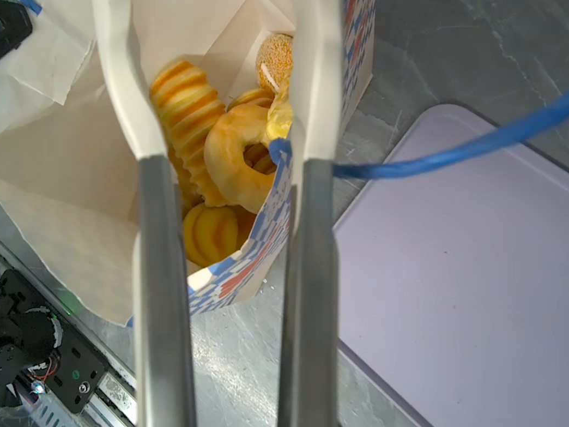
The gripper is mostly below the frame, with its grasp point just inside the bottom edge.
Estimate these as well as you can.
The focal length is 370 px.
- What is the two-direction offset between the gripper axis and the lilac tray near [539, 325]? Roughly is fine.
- Right: 29 cm, down: 16 cm
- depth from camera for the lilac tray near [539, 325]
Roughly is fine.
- ~35 cm
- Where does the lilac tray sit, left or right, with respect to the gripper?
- Right
